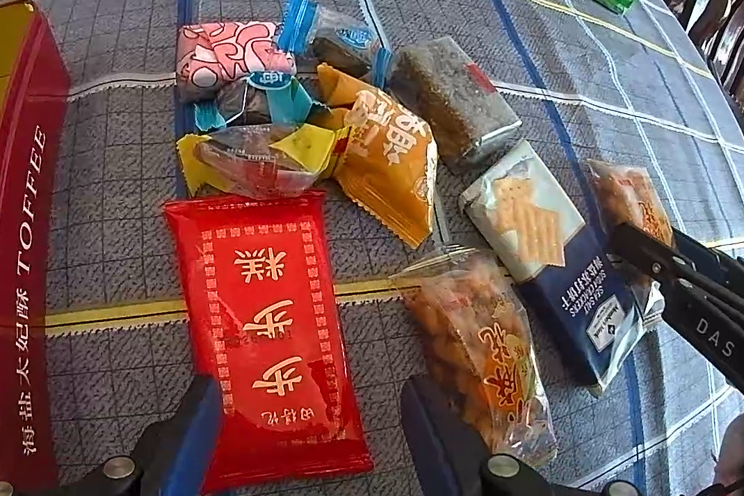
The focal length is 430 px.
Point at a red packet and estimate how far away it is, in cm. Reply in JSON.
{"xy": [256, 275], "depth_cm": 14.7}
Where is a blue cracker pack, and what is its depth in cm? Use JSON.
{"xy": [554, 256], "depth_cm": 16.9}
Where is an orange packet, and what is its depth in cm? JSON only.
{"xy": [388, 165], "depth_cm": 14.9}
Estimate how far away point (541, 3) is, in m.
0.255
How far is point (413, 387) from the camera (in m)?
0.104
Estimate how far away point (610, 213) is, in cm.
19.7
